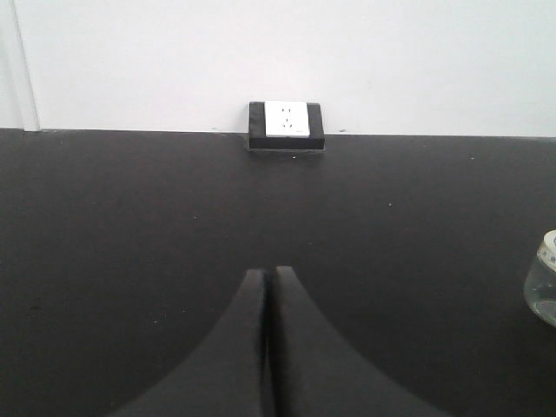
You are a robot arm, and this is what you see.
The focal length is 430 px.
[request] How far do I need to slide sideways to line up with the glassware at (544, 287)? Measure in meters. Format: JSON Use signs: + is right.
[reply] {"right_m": 0.277}
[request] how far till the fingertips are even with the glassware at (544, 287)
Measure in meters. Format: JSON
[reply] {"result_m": 0.255}
